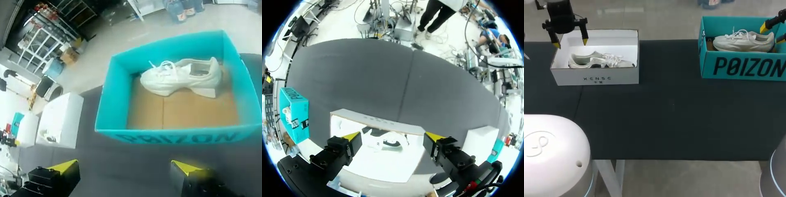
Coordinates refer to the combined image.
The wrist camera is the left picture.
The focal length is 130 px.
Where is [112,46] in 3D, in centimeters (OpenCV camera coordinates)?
(-34.8, -103.7, 238.3)

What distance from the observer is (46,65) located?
3205 millimetres

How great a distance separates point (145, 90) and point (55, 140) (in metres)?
0.484

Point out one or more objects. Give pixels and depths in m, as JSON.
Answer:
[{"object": "white shoe", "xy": [181, 77], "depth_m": 0.338}, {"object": "open teal shoebox", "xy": [178, 134], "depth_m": 0.240}]

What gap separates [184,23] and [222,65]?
6.051 ft

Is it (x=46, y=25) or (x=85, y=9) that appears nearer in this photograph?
(x=46, y=25)

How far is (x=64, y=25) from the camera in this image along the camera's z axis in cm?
269.6

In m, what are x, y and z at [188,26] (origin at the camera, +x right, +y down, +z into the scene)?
(0.903, -1.173, 1.646)

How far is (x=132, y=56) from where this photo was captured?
0.449 m

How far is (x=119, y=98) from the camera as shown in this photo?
465mm

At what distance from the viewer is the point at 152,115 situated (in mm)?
434

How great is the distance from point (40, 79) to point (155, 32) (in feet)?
13.701

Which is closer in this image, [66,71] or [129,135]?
[129,135]

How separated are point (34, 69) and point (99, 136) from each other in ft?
15.708

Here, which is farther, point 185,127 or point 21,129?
point 21,129

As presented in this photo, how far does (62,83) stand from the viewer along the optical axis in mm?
2887

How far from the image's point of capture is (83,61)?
279.4 centimetres

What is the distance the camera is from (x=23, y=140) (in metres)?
0.824
